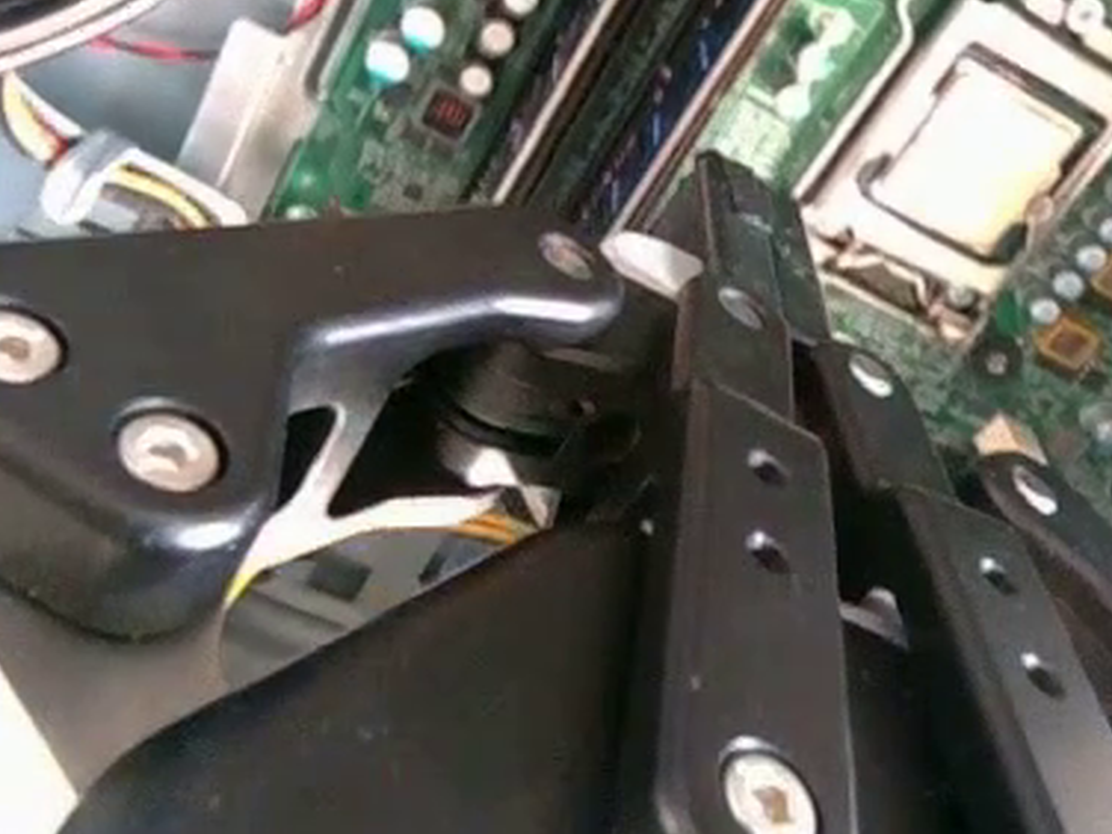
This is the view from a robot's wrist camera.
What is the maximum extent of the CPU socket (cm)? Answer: Looks like 6.7 cm.
